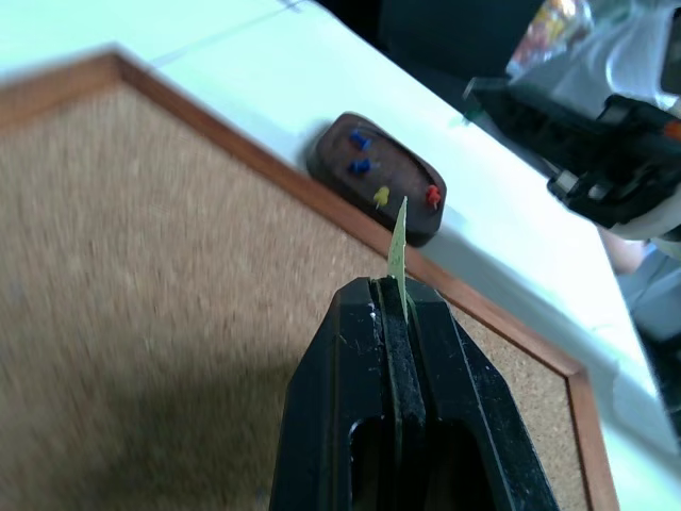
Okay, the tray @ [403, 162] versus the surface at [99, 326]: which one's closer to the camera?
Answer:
The surface at [99, 326].
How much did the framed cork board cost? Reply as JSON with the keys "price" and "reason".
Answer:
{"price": null, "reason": "The photo doesn't show what the cork board cost."}
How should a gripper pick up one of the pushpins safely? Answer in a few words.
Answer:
By its plastic head, avoiding the point.
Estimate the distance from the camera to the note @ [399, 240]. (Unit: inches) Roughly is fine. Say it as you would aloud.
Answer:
Four inches.
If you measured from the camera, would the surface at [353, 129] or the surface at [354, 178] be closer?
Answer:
The surface at [354, 178].
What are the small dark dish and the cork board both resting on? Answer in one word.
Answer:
Table
